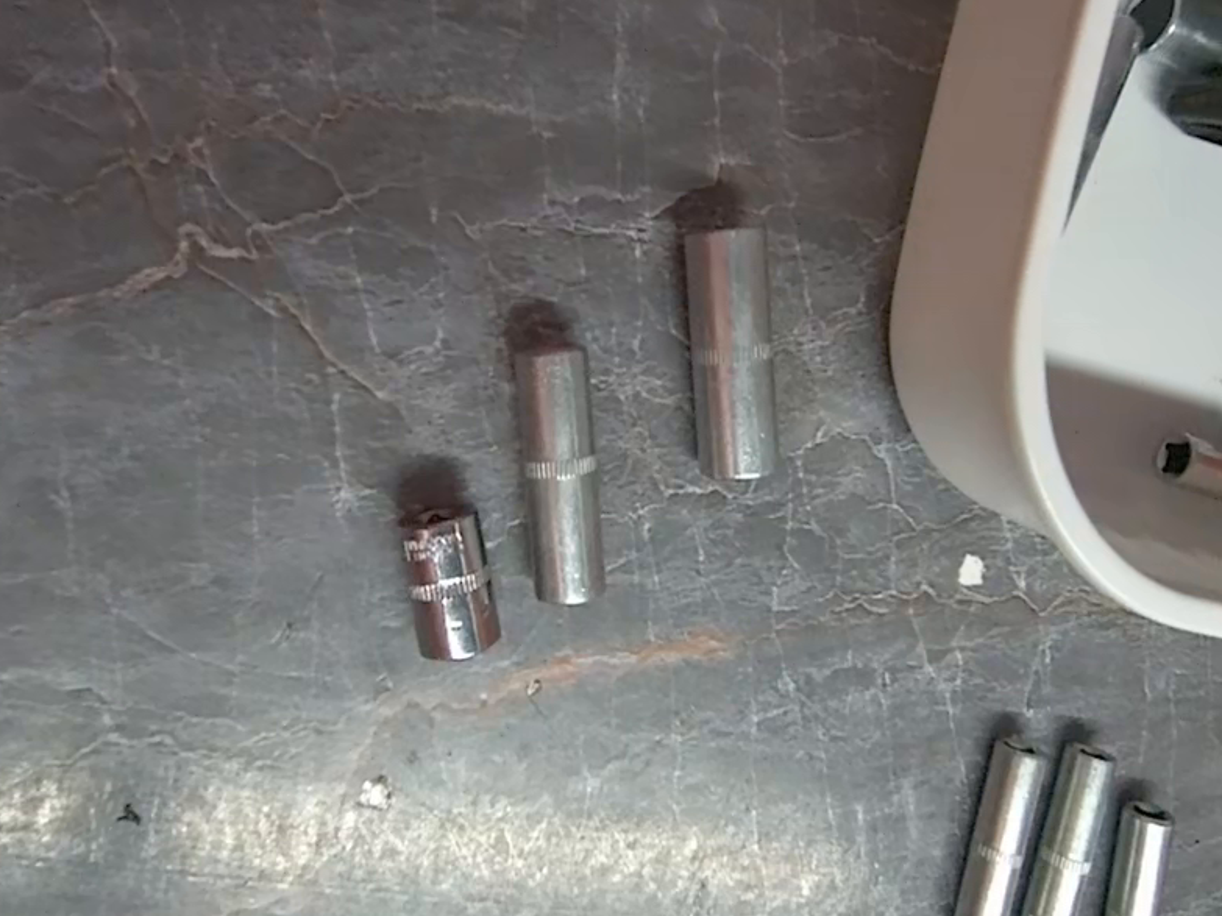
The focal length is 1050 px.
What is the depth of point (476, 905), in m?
0.226
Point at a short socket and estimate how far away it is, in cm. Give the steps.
Location: (450, 587)
Opposite edges: (437, 507), (462, 658)
Apparent span = √((462 - 437)² + (658 - 507)²) = 153 px
True span ≈ 2.8 cm
Depth = focal length · true span / apparent span = 1050 · 2.8 / 153 = 19.2 cm
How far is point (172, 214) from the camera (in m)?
0.195
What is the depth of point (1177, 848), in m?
0.273
